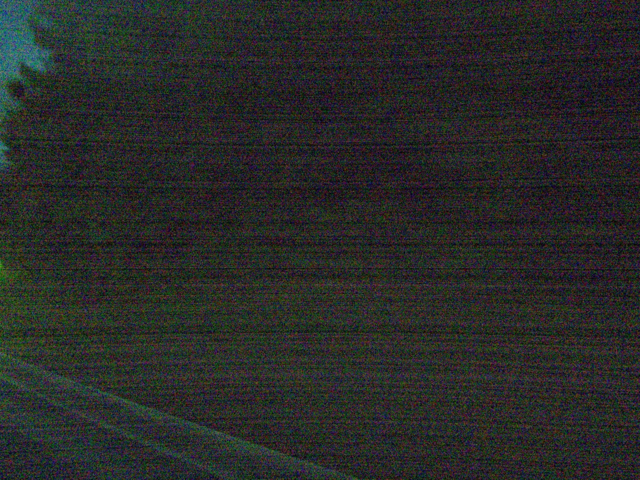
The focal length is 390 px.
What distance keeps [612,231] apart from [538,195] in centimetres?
129

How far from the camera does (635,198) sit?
6.11 metres

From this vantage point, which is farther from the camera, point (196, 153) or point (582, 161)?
point (196, 153)

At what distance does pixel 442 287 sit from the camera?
6.71m

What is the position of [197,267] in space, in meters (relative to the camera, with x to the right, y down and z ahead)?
(-3.23, 0.70, 10.23)

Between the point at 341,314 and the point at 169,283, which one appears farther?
the point at 169,283

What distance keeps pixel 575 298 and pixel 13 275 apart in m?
30.5

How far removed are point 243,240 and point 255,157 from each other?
196 centimetres

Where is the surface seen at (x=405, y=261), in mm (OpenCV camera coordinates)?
(1591, 375, 7312)

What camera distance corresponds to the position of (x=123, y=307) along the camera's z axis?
11033mm

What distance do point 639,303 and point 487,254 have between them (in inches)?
80.1

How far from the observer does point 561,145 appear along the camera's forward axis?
21.5 ft

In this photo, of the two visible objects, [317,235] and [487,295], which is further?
[317,235]

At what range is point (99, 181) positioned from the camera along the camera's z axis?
13204mm

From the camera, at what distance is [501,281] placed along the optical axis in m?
6.36

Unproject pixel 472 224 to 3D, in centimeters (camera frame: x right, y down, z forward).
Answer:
(298, -28, 773)

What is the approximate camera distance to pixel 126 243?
38.7 feet

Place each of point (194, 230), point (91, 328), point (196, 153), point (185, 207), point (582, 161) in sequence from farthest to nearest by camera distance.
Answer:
point (194, 230)
point (185, 207)
point (196, 153)
point (91, 328)
point (582, 161)

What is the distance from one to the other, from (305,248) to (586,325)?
17.5ft

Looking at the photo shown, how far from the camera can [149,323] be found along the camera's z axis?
9.07 meters

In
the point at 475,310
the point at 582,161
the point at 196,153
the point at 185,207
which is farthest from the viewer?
the point at 185,207

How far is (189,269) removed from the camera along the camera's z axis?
1100 centimetres

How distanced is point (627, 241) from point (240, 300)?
6.98 m
